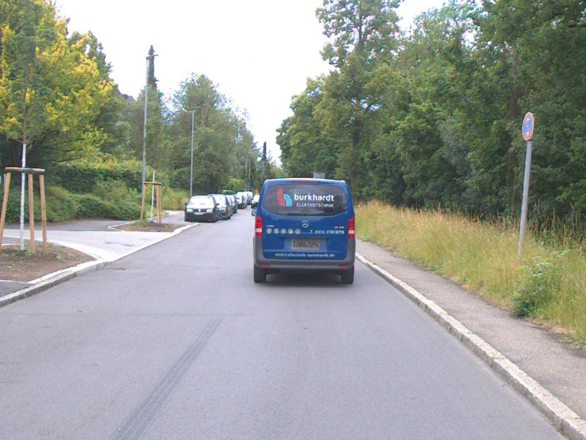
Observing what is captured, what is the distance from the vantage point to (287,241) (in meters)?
14.8

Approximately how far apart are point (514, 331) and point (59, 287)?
8557 millimetres

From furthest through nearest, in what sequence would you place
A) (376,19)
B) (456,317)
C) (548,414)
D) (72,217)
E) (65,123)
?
(376,19) > (72,217) > (65,123) > (456,317) > (548,414)

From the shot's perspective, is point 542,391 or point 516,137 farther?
point 516,137

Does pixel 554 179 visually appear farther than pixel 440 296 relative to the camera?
Yes

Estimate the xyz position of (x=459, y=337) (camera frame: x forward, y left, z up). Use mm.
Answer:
(10066, -1960, -1316)

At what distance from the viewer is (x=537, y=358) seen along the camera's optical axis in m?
8.74

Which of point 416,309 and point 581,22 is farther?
point 581,22

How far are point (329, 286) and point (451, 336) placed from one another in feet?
20.8

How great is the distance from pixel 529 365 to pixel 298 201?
7111 mm

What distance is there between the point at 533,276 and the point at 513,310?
71 centimetres

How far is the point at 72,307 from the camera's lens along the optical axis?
544 inches

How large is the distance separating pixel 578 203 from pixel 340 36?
4126cm

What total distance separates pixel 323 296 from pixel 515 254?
3388 mm

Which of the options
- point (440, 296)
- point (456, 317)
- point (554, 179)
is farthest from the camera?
point (554, 179)

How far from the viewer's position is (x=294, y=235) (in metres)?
14.8

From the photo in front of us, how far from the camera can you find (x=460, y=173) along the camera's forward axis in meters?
45.8

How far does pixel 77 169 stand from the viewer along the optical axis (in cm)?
4378

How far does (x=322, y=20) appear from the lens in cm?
6590

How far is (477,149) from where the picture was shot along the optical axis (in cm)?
3761

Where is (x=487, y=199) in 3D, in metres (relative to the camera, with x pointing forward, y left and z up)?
(41.44, -9.48, 0.96)

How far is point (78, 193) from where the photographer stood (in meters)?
44.0

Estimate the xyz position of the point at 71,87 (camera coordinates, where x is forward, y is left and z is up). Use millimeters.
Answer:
(35528, 8956, 5134)
